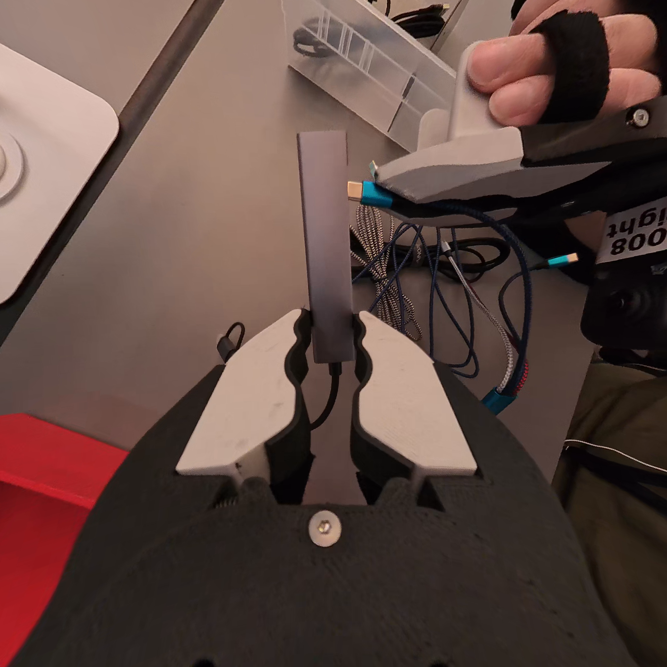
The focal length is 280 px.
| farther from camera (the red bin at (47, 469) vs the blue usb-c plug at (371, 194)) | the red bin |
| the surface at (10, 471) z distance from camera | 15.9 cm |
| farther target (the surface at (44, 155), the slim grey hub at (324, 231)) | the surface at (44, 155) |
| camera-to-surface at (128, 424) distance | 25.8 cm |
| depth of the surface at (172, 155) | 28.2 cm |
| real distance the surface at (109, 210) to the red bin at (47, 469) | 22.6 cm |
